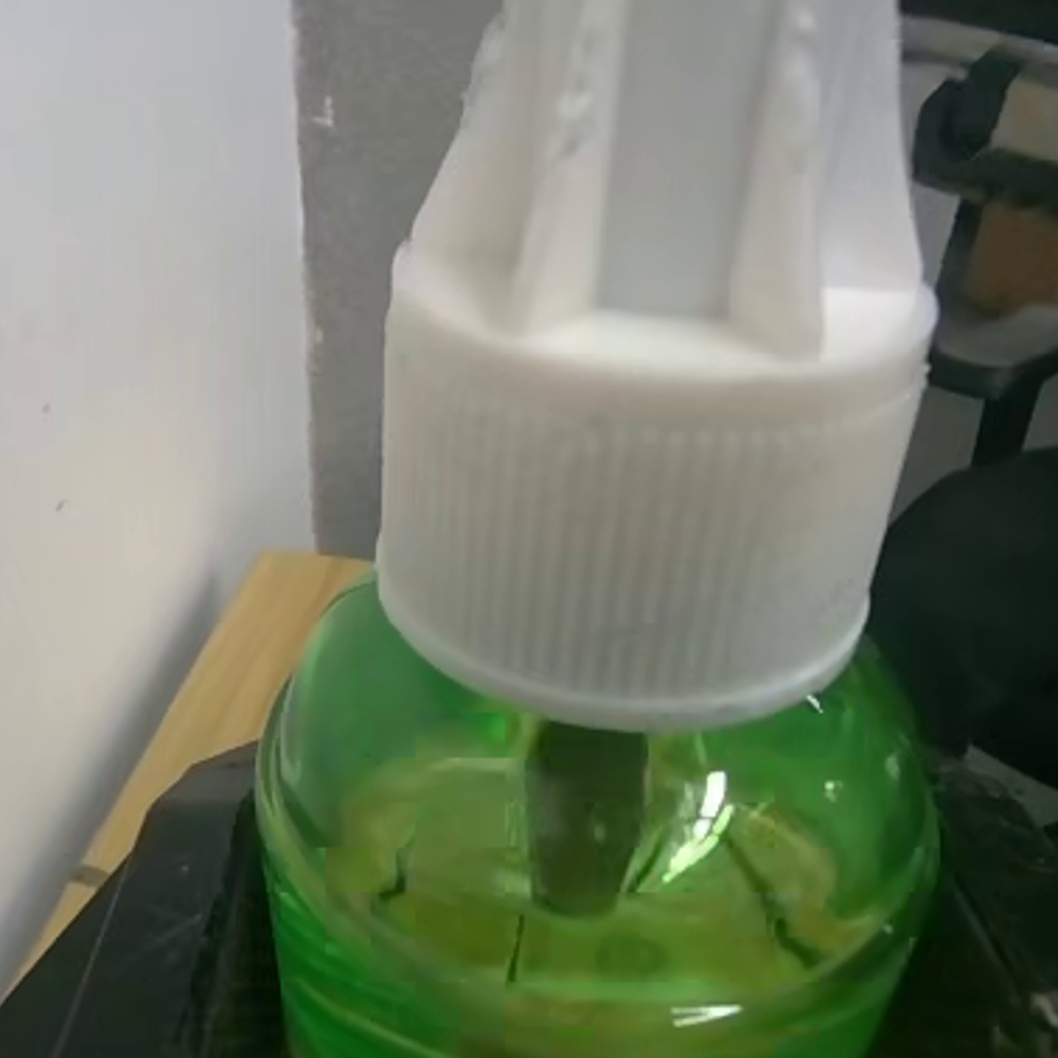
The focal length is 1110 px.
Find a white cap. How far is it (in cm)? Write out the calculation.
Location: (663, 310)
Opposite edges: (389, 351), (922, 368)
Apparent span = sqrt((922 - 389)^2 + (368 - 351)^2) = 533 px
True span: about 2.7 cm
Distance = focal length * true span / apparent span = 1110 * 2.7 / 533 = 5.6 cm
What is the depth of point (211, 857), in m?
0.068
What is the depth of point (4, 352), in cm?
33.5
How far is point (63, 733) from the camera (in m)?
0.410
